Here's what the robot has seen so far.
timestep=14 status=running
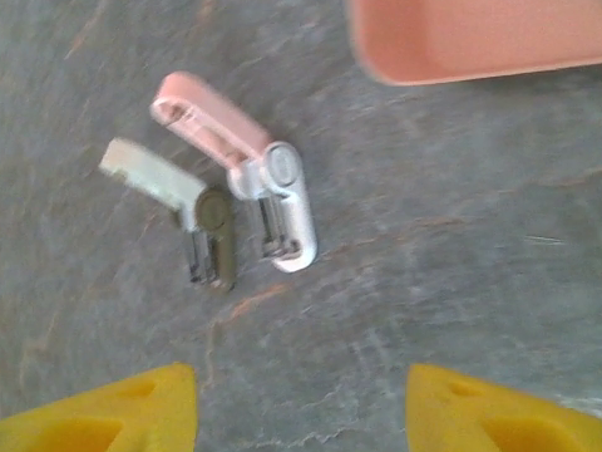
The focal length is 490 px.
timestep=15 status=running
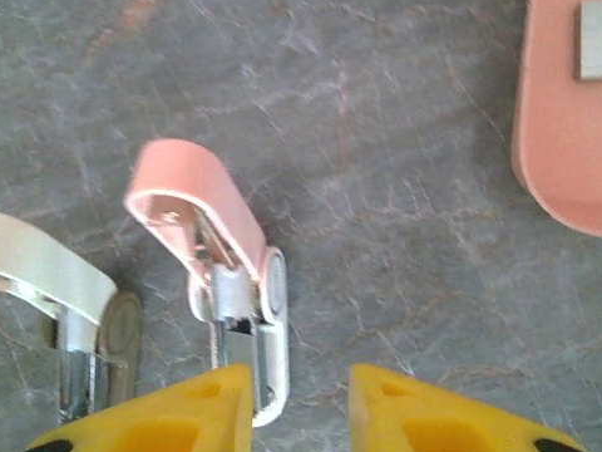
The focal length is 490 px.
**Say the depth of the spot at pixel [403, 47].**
166 mm

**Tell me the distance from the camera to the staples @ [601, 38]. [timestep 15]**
148 mm

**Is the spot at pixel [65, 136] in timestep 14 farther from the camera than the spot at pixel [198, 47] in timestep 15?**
yep

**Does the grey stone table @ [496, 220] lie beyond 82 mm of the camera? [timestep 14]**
yep

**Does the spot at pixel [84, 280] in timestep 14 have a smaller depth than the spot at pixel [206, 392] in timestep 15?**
nope

